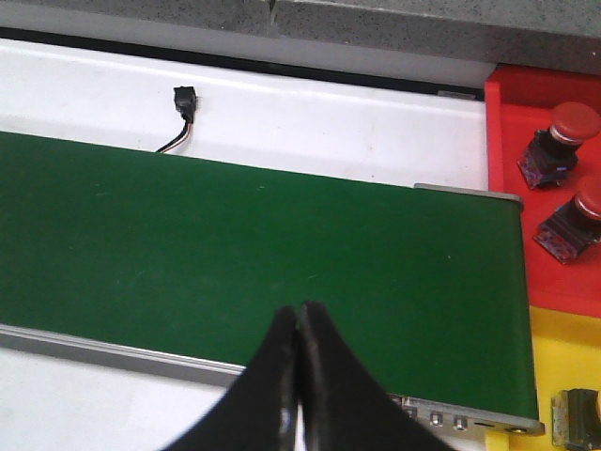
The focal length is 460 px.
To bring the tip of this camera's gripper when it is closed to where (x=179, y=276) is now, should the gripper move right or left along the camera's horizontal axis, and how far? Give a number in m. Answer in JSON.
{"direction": "left", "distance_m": 0.081}

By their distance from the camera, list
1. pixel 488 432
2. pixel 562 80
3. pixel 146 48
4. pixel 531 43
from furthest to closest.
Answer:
pixel 146 48 > pixel 562 80 > pixel 531 43 > pixel 488 432

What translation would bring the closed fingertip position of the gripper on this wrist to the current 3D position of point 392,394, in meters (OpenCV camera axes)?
(0.051, 0.071, 0.151)

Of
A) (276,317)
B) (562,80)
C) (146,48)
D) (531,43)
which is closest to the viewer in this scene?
(276,317)

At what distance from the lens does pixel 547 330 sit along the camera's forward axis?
34.1 centimetres

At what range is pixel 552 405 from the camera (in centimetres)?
32.0

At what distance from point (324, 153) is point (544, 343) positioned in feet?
0.794

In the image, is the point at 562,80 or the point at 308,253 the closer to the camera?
the point at 308,253

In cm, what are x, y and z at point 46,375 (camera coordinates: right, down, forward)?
(-18.3, 11.7, 34.0)

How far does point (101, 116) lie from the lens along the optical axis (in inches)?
18.70

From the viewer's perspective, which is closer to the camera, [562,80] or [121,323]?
[121,323]

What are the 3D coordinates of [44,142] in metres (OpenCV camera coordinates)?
(-0.199, -0.057, 0.367)

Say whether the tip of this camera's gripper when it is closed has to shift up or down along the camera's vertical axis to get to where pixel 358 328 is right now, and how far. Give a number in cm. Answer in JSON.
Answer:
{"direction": "down", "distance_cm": 3.9}

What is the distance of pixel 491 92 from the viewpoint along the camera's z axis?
0.444m

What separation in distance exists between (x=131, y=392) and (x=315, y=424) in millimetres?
307

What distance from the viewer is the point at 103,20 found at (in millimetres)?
493

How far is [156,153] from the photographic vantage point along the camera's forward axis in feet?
1.176

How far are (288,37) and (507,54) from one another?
0.202 meters

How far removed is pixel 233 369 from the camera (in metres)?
0.277

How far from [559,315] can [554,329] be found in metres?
0.016

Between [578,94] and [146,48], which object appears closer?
[578,94]

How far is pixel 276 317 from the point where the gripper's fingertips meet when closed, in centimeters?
1.6

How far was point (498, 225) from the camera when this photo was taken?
12.70 inches

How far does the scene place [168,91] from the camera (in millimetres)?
493

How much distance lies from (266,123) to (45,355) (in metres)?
0.278

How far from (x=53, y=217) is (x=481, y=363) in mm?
299

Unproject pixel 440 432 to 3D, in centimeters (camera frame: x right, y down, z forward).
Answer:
(9.7, 14.7, 31.6)
